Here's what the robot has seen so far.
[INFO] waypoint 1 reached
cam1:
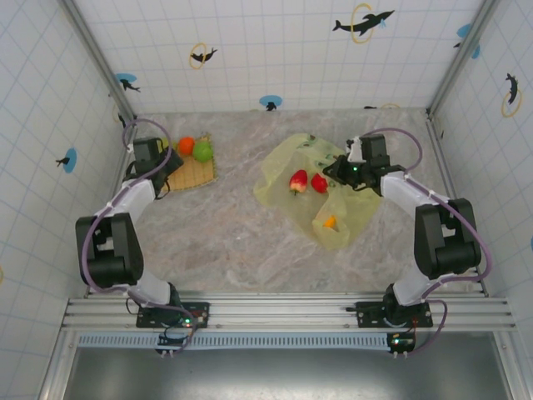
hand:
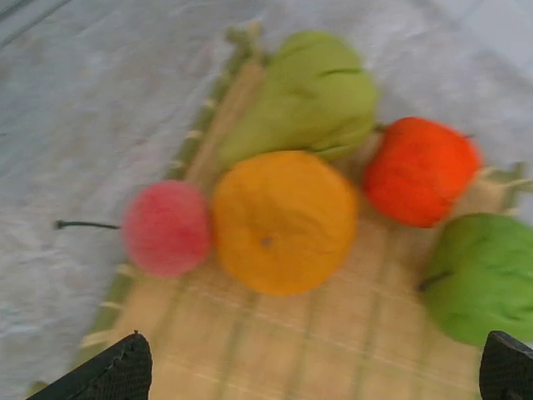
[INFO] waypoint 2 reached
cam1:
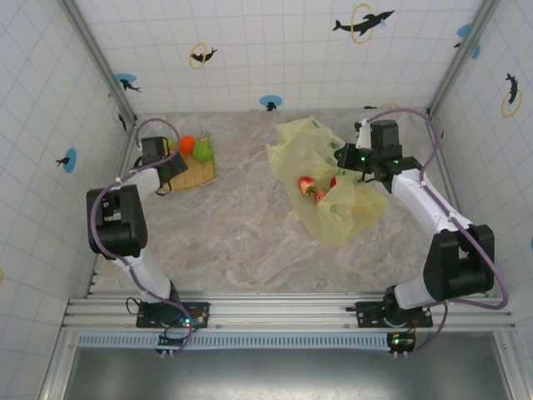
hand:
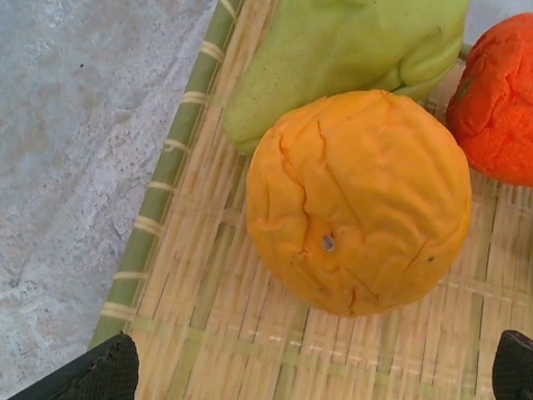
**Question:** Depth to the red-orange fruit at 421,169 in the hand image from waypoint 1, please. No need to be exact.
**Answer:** approximately 8 inches

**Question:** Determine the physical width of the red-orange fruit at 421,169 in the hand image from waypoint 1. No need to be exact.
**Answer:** approximately 2 inches

